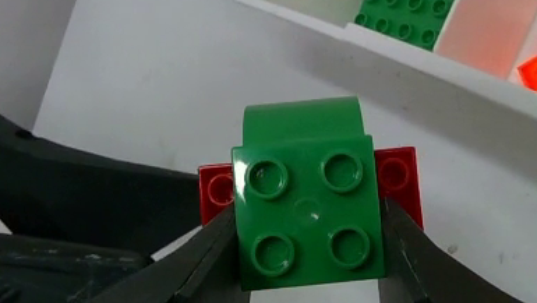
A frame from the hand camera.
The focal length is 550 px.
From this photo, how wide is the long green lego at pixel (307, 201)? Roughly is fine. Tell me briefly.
Around 3 centimeters, I'd say.
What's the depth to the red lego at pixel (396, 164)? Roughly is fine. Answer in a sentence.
That's 15 centimeters.
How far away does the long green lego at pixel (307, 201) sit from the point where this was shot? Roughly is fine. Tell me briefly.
Roughly 13 centimeters.
